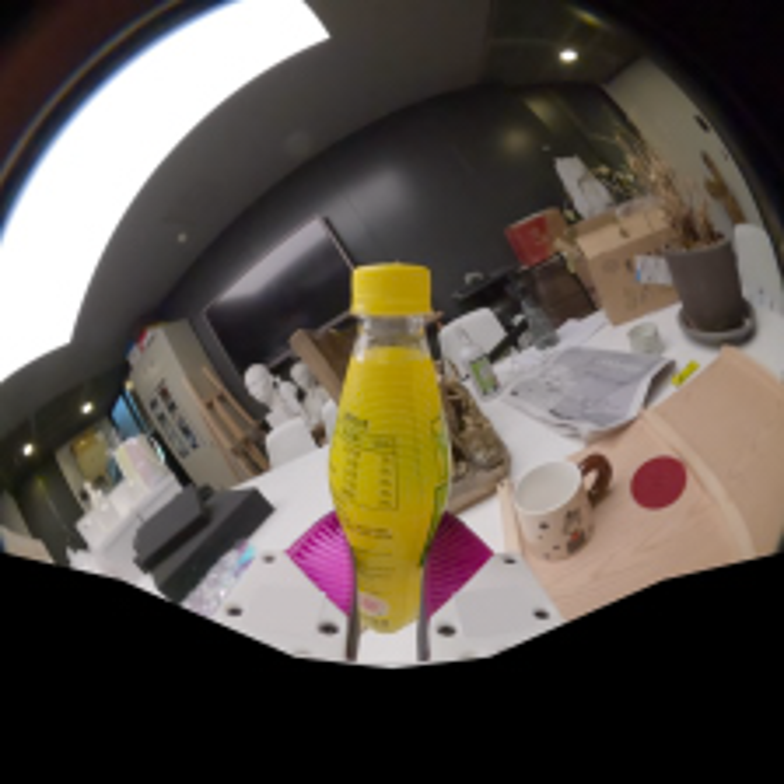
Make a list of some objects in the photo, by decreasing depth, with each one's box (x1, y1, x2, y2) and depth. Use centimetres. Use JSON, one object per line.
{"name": "white statue", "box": [245, 364, 308, 427], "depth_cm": 252.4}
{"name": "white statue", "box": [290, 364, 329, 430], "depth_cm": 247.8}
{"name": "cardboard box", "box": [504, 206, 567, 266], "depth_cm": 170.2}
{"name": "black box", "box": [150, 490, 273, 602], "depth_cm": 76.8}
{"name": "cardboard box", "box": [574, 210, 679, 326], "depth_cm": 61.1}
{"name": "crumpled newspaper", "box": [504, 346, 672, 441], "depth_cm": 56.8}
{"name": "small glass cup", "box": [626, 322, 665, 357], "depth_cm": 46.6}
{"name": "white mug", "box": [514, 455, 612, 560], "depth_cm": 33.2}

